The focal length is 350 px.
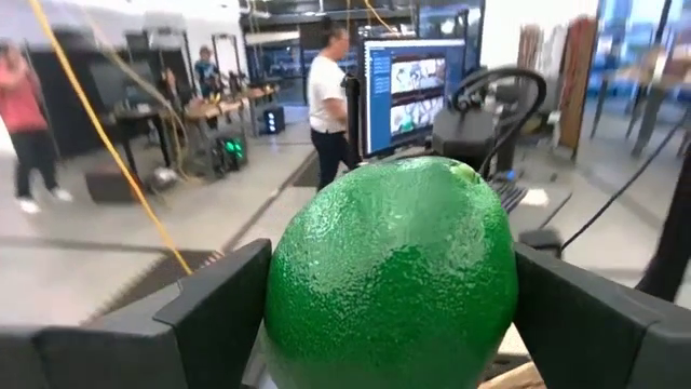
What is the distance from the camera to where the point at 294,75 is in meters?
5.852

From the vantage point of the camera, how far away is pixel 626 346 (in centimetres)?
6.0

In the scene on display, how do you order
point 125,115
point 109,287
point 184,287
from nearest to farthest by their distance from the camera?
1. point 184,287
2. point 109,287
3. point 125,115

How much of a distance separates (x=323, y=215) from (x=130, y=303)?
2.770 m

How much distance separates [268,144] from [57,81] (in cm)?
289.0

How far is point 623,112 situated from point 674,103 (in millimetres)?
526

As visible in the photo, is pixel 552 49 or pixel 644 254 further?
pixel 552 49

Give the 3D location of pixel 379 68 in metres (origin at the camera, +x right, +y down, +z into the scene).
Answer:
(0.111, -0.463, 1.250)

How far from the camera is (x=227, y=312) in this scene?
79 millimetres

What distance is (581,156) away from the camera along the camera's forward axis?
15.556 feet

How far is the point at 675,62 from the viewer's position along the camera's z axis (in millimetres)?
4174

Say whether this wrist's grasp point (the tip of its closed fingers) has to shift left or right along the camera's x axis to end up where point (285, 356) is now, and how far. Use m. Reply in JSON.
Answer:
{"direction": "left", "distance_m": 0.025}

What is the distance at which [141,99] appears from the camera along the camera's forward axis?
13.539 feet

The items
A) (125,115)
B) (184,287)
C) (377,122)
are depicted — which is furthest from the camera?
(125,115)

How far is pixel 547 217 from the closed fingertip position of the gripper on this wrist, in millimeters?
1317

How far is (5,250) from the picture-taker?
10.093 ft

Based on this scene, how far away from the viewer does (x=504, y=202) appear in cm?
132.0

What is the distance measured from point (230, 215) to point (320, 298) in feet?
12.245

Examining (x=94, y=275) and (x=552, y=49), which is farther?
(x=552, y=49)

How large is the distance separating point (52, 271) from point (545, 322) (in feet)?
11.815

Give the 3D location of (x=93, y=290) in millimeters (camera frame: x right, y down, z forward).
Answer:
(-1830, 660, 2481)

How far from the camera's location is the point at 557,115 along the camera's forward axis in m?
3.955

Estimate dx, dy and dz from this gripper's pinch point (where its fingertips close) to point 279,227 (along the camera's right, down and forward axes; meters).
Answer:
(-0.662, 0.258, 3.187)

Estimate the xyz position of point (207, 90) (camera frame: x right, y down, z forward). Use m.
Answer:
(-2.143, -1.642, 5.304)

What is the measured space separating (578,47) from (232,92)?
4.831 m

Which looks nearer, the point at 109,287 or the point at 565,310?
the point at 565,310

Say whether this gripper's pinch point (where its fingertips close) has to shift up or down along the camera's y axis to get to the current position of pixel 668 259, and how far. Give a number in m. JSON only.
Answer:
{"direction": "down", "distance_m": 0.081}
